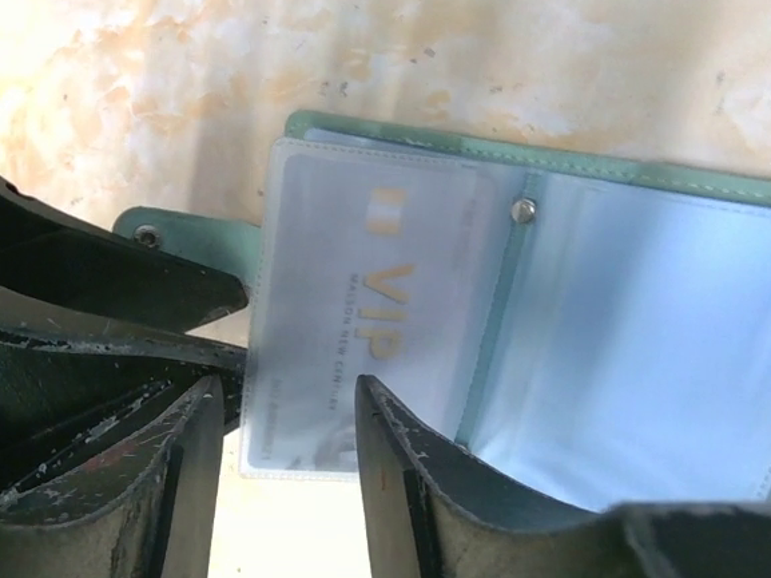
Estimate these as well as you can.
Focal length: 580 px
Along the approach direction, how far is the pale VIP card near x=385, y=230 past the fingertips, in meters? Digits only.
0.031
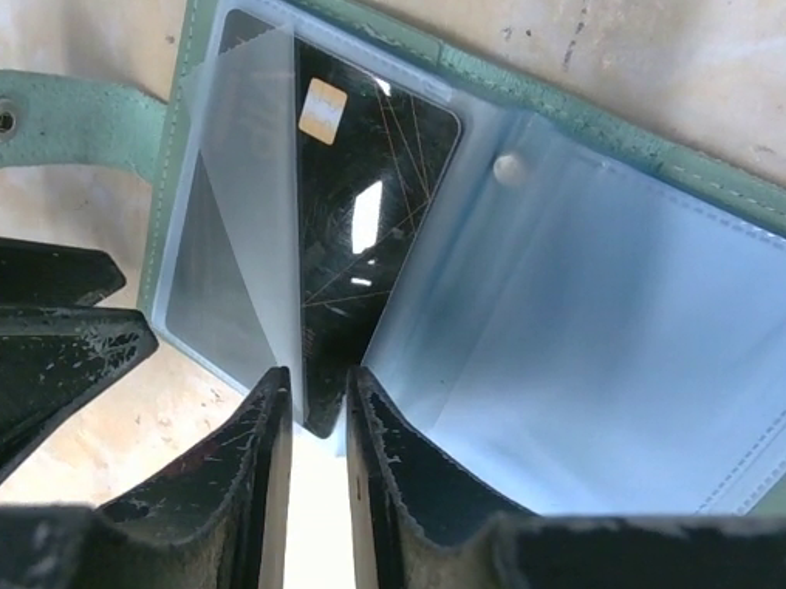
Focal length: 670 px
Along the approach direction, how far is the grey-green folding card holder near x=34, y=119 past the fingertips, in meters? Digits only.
0.047
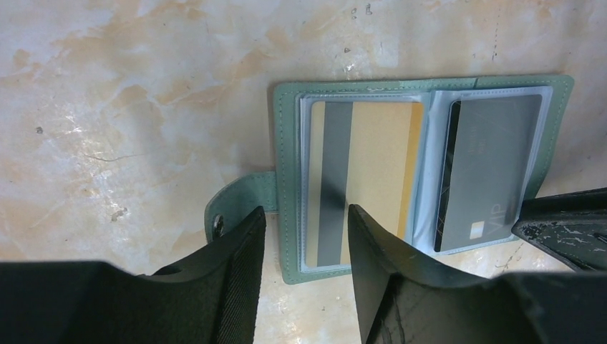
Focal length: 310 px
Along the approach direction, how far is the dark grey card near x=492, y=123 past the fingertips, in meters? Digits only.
0.040
